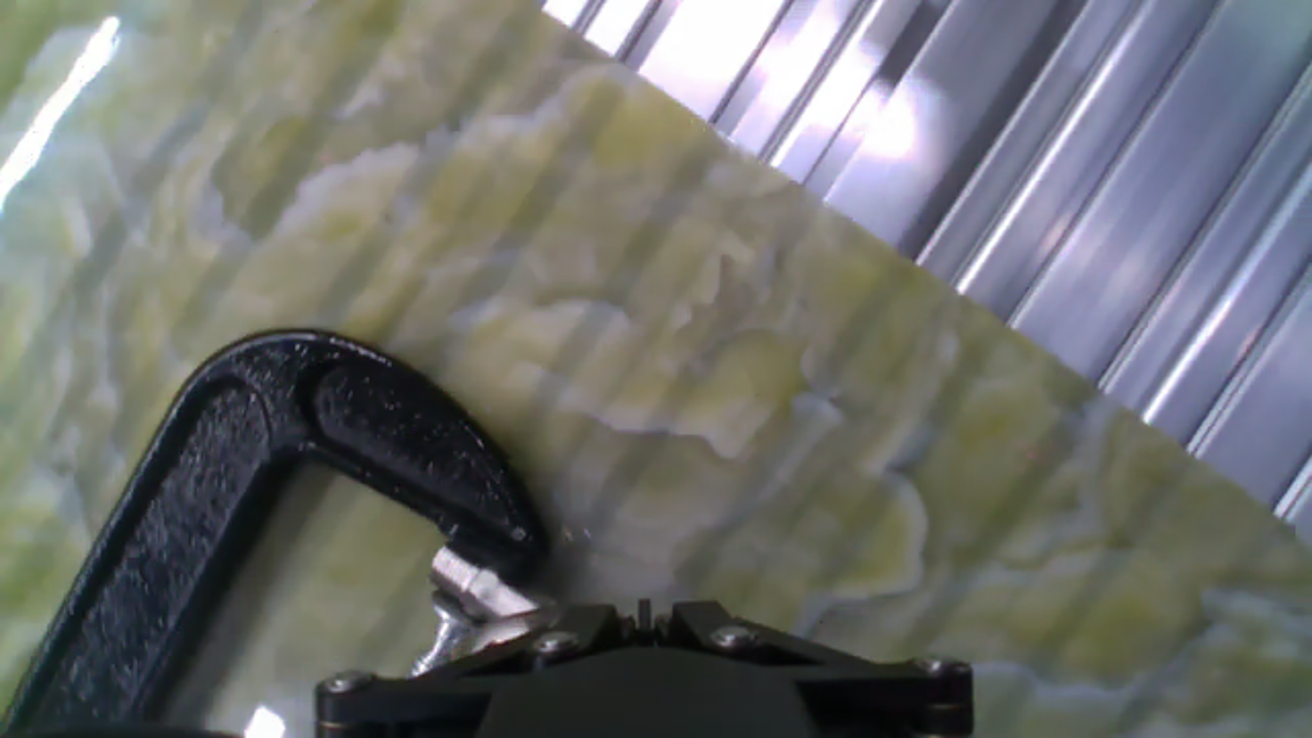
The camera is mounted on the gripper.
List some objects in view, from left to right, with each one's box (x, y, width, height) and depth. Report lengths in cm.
1. black metal C-clamp: [0, 330, 547, 404]; 31.6 cm
2. corrugated silver metal panel: [545, 0, 767, 539]; 32.9 cm

